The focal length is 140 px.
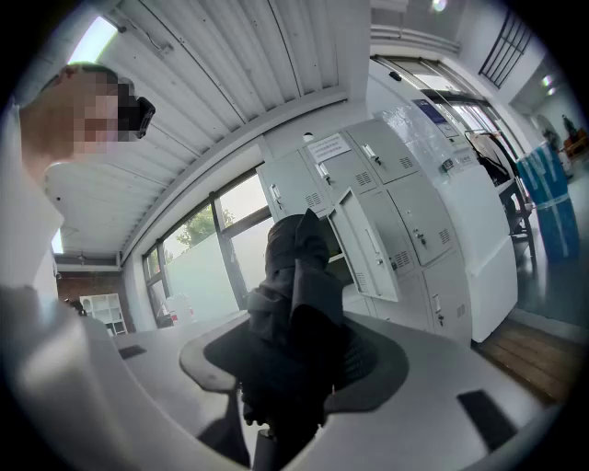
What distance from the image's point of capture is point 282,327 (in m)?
0.080

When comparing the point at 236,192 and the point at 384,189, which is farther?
the point at 236,192

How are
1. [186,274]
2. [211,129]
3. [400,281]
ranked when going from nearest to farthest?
[400,281] < [211,129] < [186,274]

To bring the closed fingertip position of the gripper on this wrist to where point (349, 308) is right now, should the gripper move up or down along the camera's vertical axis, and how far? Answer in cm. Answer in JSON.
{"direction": "down", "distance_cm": 28.5}

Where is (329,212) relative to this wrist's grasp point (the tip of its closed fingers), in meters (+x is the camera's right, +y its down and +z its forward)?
(0.172, -0.175, 0.526)

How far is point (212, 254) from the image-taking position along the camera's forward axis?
167.6cm

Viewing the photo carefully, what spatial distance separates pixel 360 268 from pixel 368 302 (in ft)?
0.624

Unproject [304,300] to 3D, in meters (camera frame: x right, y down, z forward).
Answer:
(0.006, 0.037, 0.078)

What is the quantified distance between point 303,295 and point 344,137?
92.8 centimetres

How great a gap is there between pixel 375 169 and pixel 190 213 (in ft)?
7.793

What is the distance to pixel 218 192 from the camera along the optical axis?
1.771 metres

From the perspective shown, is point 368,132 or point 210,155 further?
point 210,155

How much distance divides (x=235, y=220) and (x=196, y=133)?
1146 mm

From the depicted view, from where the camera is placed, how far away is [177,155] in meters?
1.250

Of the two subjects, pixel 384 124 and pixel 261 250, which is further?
pixel 261 250

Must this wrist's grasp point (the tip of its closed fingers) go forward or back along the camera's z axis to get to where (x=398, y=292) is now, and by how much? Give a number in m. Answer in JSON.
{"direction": "forward", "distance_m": 0.257}

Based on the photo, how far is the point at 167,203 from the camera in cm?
160.2

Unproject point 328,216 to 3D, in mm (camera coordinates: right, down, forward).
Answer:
(164, -105, 664)

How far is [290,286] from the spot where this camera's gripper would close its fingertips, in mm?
22

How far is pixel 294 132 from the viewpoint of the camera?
4.338ft

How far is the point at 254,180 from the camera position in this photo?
1.676m

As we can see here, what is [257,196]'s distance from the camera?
163.0 cm

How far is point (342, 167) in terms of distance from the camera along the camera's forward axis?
680 mm

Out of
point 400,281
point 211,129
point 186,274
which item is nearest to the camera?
point 400,281

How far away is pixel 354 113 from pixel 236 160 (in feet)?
4.855

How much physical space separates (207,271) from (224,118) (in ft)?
6.233

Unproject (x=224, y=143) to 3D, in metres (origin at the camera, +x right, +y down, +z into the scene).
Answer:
(-0.840, -1.136, 1.368)
